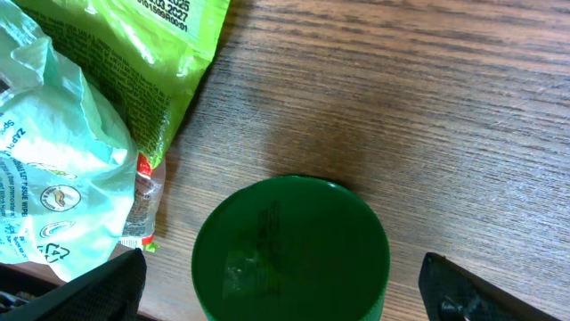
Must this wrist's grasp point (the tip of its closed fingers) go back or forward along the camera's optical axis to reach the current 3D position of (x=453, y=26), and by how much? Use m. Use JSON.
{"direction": "back", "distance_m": 0.021}

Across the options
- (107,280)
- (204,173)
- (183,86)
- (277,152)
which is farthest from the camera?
(204,173)

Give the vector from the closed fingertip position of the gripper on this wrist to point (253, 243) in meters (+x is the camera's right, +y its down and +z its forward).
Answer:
(-0.010, -0.006, 0.006)

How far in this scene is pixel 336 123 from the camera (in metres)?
0.10

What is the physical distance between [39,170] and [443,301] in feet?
0.46

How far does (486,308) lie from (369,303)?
3.0cm

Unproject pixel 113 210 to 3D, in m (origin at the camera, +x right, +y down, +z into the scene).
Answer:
(-0.078, 0.024, 0.133)

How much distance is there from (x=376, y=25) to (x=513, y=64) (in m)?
0.04

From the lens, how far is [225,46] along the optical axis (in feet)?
0.31

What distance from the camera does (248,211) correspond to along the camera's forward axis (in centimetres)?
10.9

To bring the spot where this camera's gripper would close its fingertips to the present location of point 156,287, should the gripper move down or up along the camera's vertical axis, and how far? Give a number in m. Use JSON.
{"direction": "down", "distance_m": 0.084}

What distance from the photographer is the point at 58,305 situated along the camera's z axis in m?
0.06

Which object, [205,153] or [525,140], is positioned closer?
[525,140]

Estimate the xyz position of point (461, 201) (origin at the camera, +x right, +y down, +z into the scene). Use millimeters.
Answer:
(68, 16, 108)

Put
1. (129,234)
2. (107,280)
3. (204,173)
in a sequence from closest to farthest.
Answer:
(107,280) → (204,173) → (129,234)

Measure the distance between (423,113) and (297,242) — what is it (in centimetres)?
5.9

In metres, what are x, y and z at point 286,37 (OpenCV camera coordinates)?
(0.001, -0.037, 0.088)

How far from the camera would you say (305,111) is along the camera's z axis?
10.3 centimetres

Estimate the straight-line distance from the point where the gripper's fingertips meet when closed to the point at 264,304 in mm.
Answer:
13

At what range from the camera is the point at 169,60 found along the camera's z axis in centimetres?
9.3

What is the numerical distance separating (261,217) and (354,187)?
1.59 inches

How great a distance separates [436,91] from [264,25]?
0.182ft

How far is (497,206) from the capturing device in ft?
0.34

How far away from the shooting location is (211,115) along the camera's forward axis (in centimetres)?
11.6

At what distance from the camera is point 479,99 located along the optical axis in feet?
0.27
